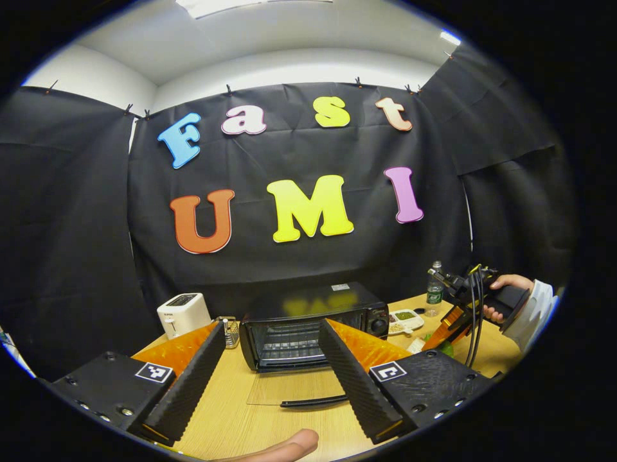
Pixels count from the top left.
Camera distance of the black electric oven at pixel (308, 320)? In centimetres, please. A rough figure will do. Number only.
40
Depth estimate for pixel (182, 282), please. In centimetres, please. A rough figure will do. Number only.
78
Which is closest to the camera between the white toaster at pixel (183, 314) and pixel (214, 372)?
pixel (214, 372)
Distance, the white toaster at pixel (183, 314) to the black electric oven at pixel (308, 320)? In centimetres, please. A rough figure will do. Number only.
42
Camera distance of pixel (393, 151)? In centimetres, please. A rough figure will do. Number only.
92
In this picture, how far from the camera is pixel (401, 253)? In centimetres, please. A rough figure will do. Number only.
88
